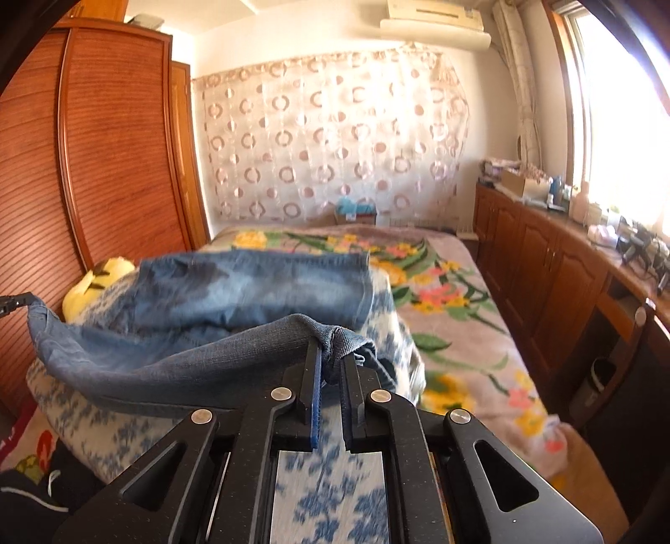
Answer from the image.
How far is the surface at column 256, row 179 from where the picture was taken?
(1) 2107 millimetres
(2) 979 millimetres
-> 1
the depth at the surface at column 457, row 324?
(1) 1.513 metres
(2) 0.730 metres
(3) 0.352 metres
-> 2
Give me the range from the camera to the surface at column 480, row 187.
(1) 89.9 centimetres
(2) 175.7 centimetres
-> 2
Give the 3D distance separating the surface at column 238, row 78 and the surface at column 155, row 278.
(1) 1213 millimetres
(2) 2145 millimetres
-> 2
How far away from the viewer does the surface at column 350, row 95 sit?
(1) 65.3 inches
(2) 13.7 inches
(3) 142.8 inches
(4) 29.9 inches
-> 1
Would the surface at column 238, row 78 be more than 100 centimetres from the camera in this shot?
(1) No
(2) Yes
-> 2
